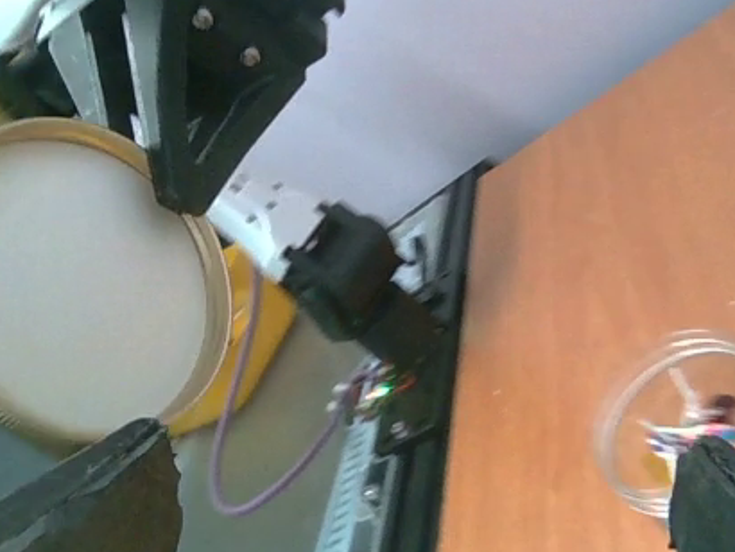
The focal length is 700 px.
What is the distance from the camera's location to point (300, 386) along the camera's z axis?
0.77m

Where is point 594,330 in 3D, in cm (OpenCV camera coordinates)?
(15.1, 3.6, 46.0)

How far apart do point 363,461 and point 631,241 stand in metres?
0.27

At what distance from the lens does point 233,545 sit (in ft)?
2.12

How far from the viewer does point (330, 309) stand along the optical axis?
53.8 centimetres

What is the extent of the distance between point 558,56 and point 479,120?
11.7cm

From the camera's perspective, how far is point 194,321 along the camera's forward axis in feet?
0.67

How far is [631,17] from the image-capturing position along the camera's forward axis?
691mm

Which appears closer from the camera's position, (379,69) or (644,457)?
(644,457)

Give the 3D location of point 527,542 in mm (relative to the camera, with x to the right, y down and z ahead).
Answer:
(88, 145, 388)

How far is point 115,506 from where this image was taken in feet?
0.28

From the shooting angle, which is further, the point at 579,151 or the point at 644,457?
the point at 579,151

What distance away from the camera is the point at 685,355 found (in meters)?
0.39

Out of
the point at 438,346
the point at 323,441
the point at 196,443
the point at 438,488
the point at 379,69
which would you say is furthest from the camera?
the point at 196,443

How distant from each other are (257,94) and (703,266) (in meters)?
0.31

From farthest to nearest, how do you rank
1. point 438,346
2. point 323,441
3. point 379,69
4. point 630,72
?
point 379,69
point 630,72
point 323,441
point 438,346

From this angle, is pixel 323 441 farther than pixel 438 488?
Yes

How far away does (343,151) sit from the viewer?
2.846ft

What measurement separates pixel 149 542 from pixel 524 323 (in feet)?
1.50

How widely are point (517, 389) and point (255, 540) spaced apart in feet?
0.93

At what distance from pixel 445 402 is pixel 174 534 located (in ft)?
1.45

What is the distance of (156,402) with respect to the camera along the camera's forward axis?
0.19m

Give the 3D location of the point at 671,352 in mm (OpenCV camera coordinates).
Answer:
(175, 44, 395)
